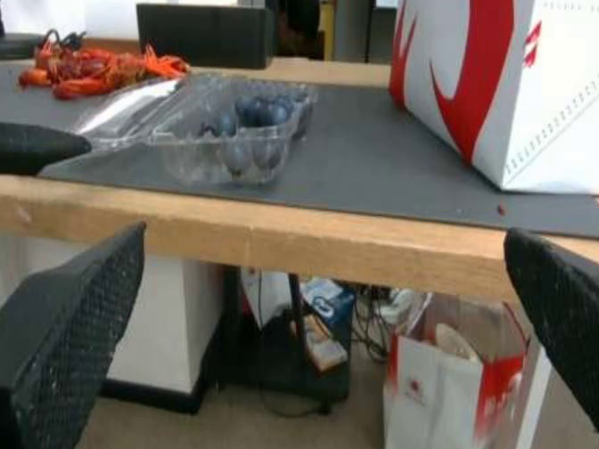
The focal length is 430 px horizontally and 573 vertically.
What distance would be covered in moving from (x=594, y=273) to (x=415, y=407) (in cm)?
103.5

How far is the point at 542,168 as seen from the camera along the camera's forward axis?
1.020ft

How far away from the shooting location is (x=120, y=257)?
0.102 m

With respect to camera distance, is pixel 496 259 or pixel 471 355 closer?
pixel 496 259

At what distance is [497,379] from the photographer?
0.981 metres

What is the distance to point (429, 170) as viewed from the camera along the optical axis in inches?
13.80

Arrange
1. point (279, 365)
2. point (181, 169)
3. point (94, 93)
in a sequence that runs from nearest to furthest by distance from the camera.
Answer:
point (181, 169) < point (94, 93) < point (279, 365)

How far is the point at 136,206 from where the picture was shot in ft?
0.920

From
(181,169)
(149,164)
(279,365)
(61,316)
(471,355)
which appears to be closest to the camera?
(61,316)

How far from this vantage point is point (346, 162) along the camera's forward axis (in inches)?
14.19

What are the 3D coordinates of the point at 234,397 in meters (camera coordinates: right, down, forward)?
(-0.191, 0.383, 1.261)

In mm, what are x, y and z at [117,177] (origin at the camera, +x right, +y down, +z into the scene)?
(-135, -26, 313)

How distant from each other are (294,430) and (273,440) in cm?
6.3

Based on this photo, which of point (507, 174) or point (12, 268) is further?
point (12, 268)

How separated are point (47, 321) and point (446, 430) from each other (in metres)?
1.079

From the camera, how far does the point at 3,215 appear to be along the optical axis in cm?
28.8

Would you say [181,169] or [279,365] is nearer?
[181,169]

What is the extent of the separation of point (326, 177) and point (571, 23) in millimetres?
179

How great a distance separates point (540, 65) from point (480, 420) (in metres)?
0.856

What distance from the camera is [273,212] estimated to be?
28.3 cm

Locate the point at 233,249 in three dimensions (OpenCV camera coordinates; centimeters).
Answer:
(-4.2, 1.2, 27.1)

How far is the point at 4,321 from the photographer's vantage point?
7.8cm

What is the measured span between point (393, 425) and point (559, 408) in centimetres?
57.5
